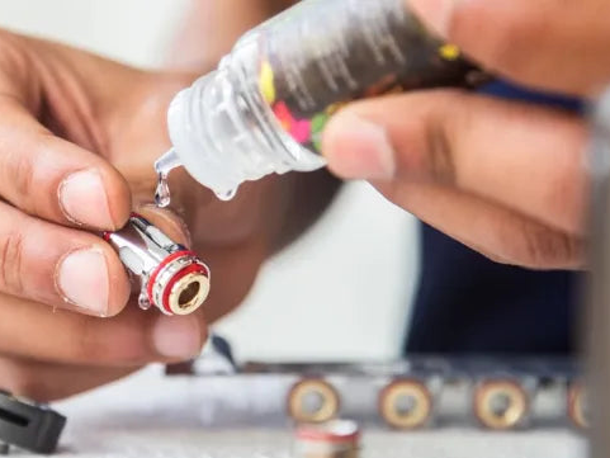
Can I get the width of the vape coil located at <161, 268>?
1.4 cm
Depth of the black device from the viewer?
33.7 cm
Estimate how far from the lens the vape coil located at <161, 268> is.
30.2 cm
